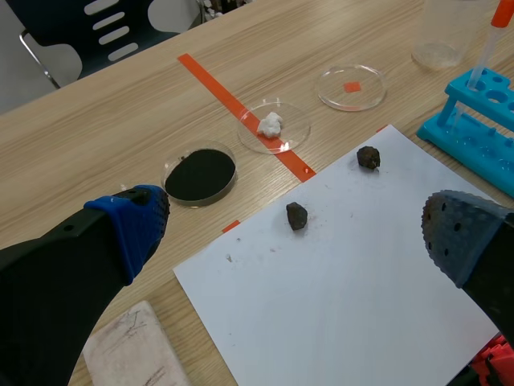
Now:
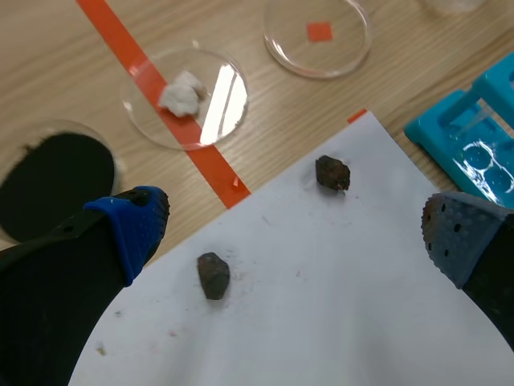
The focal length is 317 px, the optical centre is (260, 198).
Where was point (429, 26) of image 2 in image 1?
[426, 77]
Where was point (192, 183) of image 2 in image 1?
[279, 170]
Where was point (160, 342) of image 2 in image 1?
[265, 255]
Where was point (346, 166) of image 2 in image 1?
[376, 149]
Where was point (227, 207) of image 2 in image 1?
[302, 182]
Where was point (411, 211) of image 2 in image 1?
[427, 178]
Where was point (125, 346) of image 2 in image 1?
[243, 257]
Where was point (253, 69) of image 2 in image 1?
[311, 110]
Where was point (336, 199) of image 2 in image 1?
[373, 174]
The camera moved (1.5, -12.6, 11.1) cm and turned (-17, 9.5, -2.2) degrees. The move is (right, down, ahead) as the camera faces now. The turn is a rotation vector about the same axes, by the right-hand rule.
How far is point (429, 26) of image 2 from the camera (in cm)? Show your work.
In image 1: (426, 77)
Lens distortion: small
Corrected for the turn = (426, 77) rotated by (17, -9.5, 2.2) degrees = (392, -26)
Parallax in y = -26 - 26 = -52 px
Pixels from centre = -26 - 198 = -224 px
Depth = (focal length · move down - pixels from centre · move ahead) / parallax = (317 · (-12.6) - (-224) · 11.1) / (-52) = (-3994.2 - (-2486.4)) / (-52) = -1507.8 / (-52) = 29.0 cm
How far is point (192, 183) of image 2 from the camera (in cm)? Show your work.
In image 1: (279, 170)
Lens distortion: small
Corrected for the turn = (279, 170) rotated by (17, -9.5, 2.2) degrees = (228, 69)
Parallax in y = 69 - 183 = -114 px
Pixels from centre = 69 - 198 = -129 px
Depth = (focal length · move down - pixels from centre · move ahead) / parallax = (317 · (-12.6) - (-129) · 11.1) / (-114) = (-3994.2 - (-1431.9)) / (-114) = -2562.3 / (-114) = 22.5 cm
